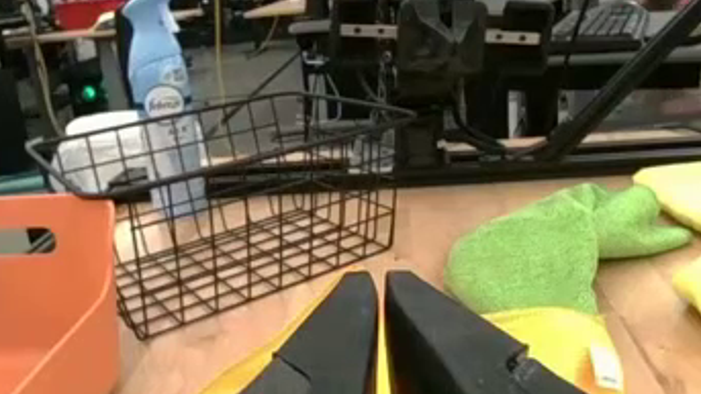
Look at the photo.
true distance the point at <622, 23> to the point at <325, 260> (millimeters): 925
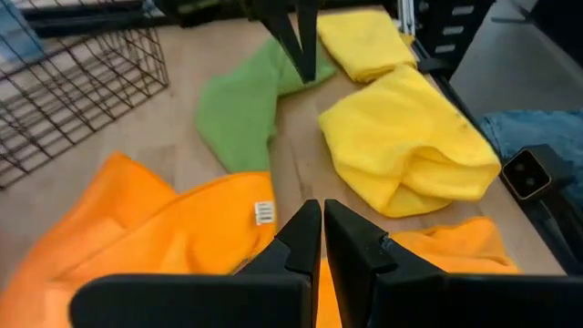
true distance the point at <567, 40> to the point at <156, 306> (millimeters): 2667
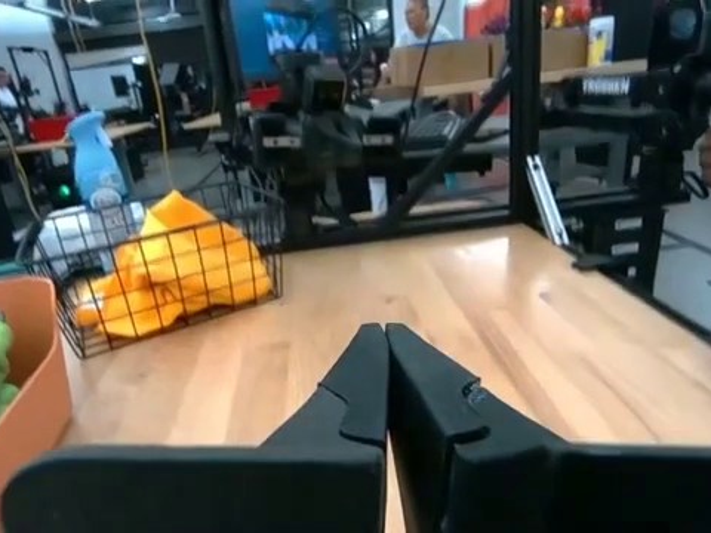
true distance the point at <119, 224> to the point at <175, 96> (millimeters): 4958
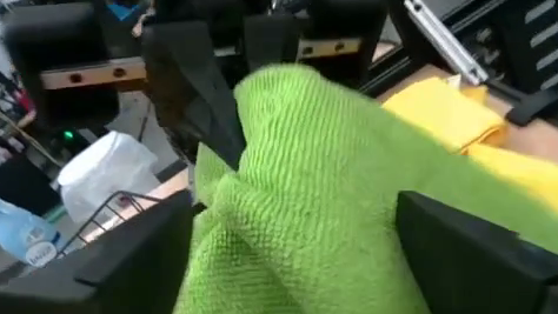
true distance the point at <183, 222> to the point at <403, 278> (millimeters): 58
